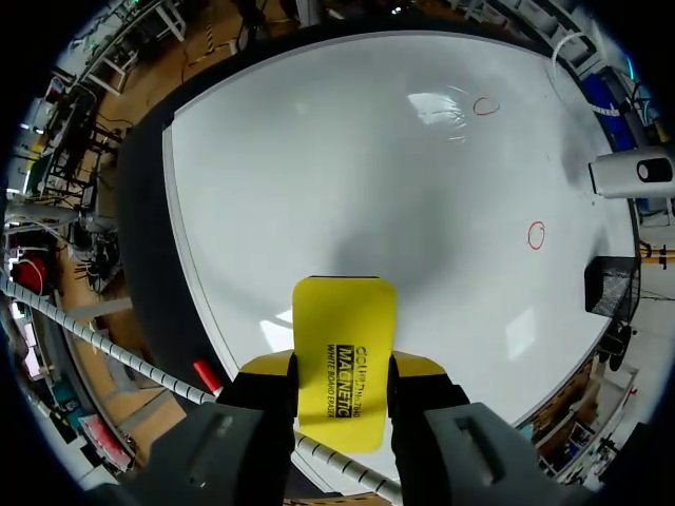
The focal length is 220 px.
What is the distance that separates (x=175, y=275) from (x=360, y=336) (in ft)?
0.680

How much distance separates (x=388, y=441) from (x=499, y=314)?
6.85 inches

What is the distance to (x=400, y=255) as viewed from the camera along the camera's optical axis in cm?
17.9

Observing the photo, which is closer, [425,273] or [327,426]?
[327,426]

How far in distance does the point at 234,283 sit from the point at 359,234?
0.386 ft

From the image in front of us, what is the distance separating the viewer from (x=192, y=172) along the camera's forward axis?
0.183m

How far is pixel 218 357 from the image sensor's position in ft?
0.610

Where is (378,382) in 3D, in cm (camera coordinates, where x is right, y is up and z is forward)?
(1.6, -5.7, 9.0)

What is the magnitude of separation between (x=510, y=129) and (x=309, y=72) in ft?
0.798

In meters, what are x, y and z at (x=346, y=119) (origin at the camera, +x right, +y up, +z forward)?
(0.003, 0.129, 0.179)

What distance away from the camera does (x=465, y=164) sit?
0.177 m

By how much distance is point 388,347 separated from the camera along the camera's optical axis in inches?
3.60

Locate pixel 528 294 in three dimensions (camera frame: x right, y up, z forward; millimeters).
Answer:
(202, -40, 176)

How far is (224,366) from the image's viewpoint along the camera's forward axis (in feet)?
0.602

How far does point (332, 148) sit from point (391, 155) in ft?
0.172

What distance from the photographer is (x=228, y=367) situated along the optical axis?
184 millimetres

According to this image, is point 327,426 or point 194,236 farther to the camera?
point 194,236

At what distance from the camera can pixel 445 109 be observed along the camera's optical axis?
0.578ft

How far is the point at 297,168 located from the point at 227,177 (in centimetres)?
7.1

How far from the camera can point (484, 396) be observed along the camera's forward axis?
17.8 cm
